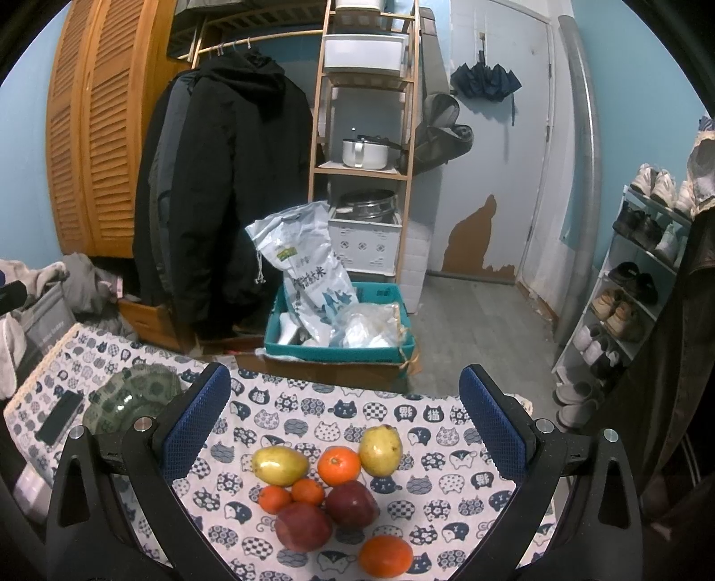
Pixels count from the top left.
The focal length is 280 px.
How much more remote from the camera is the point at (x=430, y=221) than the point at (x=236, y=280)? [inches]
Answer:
14
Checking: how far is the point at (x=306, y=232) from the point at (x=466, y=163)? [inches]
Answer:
47
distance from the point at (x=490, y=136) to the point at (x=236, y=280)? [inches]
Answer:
60
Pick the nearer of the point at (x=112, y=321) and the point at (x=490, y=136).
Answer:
point at (x=112, y=321)
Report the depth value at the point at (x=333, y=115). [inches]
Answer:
36
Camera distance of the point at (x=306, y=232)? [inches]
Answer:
27
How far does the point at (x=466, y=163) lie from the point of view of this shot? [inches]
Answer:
54
